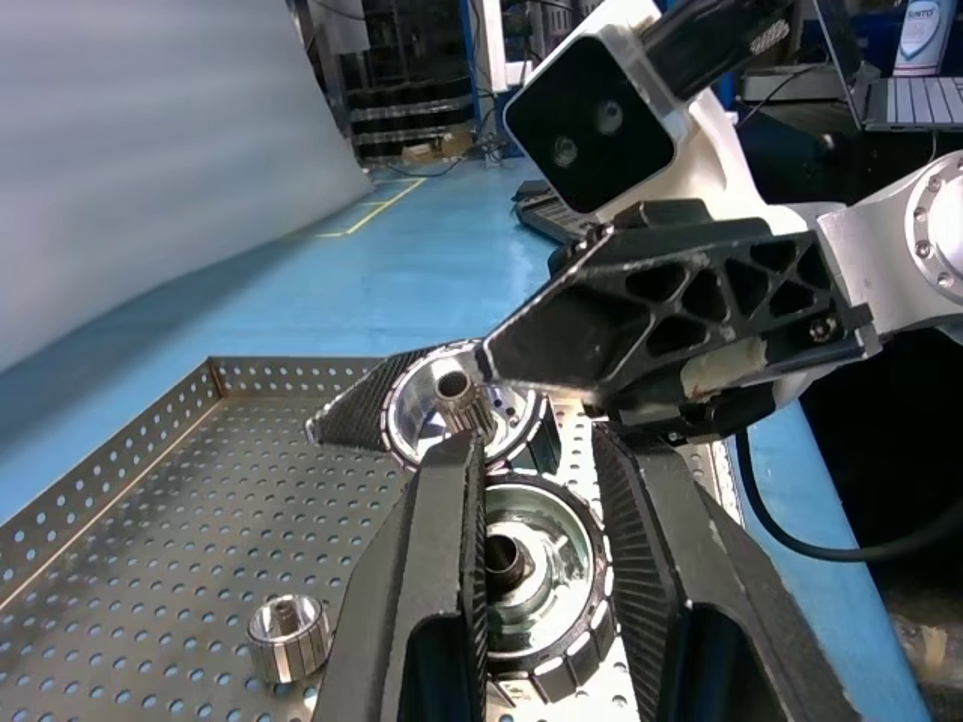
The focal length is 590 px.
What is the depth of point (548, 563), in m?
0.093
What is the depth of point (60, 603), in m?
0.297
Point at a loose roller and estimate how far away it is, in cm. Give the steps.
Pixel: (288, 634)
Edges: (282, 595), (299, 681)
Size in the image = √((299 - 282)² + (681 - 595)²) = 88 px
Physical size ≈ 3.5 cm
Depth = focal length · physical size / size in the image = 590 · 3.5 / 88 = 23.5 cm
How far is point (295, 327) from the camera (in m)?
0.601
